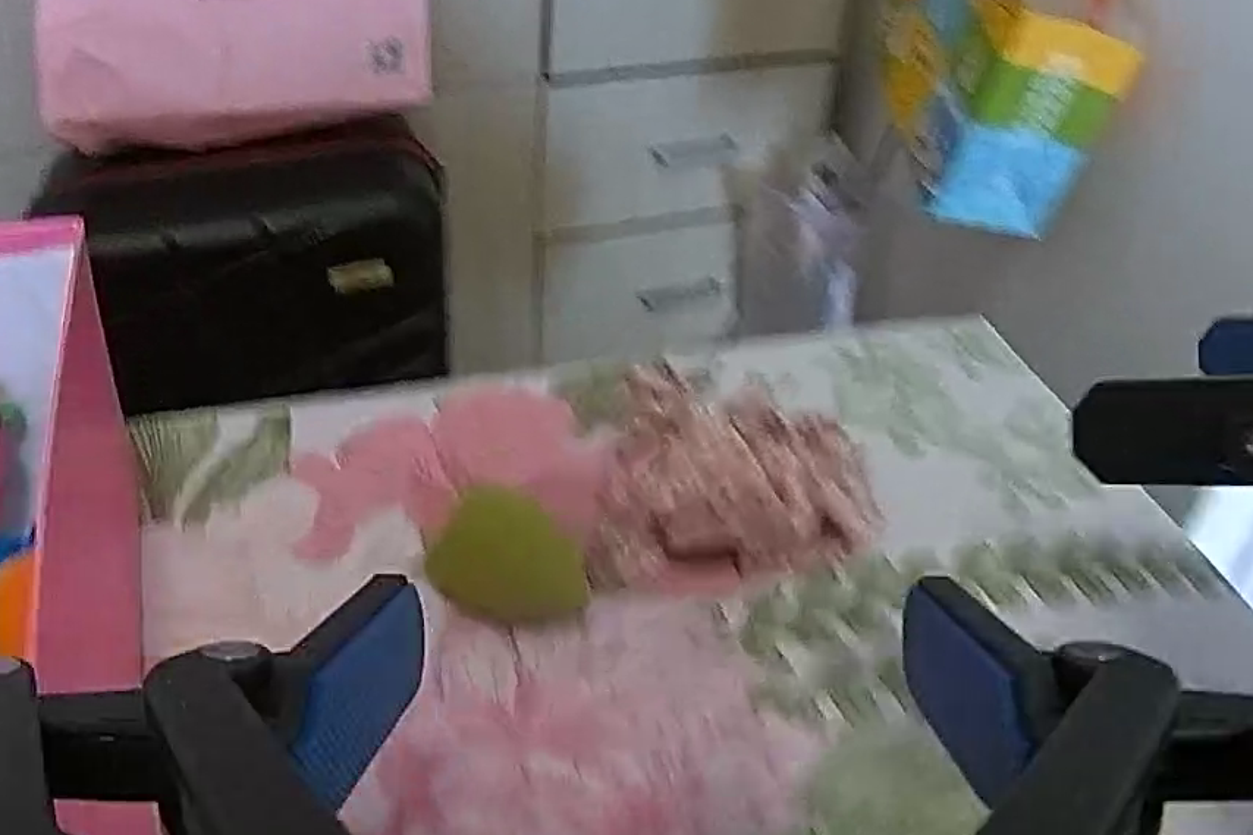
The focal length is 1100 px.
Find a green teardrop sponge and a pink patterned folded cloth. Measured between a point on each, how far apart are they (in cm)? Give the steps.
Green teardrop sponge: pixel (503, 558), depth ≈ 33.5 cm
Pink patterned folded cloth: pixel (737, 486), depth ≈ 34.3 cm
Gap in the image plane ≈ 7.6 cm
Depth gap = 34.3 - 33.5 = 0.8 cm
Straight-line distance = √(gap in the image plane² + depth gap²) = √(7.6² + 0.8²) = 7.6 cm
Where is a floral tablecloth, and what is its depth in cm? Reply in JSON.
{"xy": [643, 756], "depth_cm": 31.0}
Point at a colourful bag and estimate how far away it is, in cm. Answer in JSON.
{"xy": [1011, 81], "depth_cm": 76.1}
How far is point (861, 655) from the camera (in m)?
0.349
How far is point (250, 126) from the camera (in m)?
0.830
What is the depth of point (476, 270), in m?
1.188
